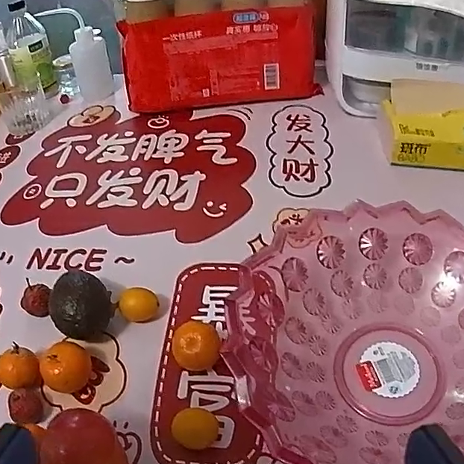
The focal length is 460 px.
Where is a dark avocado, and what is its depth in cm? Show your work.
Pixel: (80, 303)
Edges: (66, 335), (95, 276)
Span in pixels = sqrt((95 - 66)^2 + (335 - 276)^2) = 66 px
Actual span: about 5.8 cm
Depth = focal length * actual span / span in pixels = 460 * 5.8 / 66 = 40.4 cm
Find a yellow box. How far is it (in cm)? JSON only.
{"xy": [433, 124], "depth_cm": 50.2}
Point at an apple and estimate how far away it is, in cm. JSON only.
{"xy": [85, 461], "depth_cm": 28.0}
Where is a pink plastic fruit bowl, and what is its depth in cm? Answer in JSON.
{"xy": [375, 323], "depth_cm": 39.4}
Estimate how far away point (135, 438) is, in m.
0.348
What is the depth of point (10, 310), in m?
0.438
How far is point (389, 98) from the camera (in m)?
0.570
